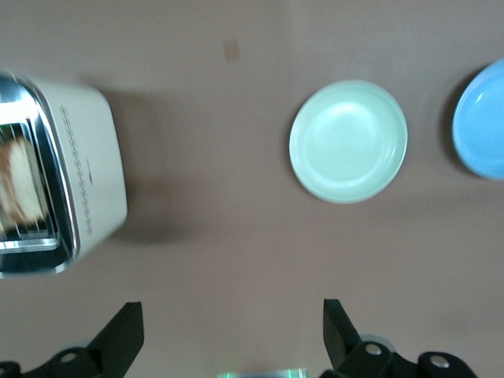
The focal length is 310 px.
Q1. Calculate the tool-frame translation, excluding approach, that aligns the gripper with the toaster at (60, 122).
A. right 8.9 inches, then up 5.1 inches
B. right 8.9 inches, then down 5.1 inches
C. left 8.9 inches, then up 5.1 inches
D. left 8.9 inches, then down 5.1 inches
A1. C

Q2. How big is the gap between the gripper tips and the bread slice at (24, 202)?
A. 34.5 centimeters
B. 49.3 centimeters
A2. A

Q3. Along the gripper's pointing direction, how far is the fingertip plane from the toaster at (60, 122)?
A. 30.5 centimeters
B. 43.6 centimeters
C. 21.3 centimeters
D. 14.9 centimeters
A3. C

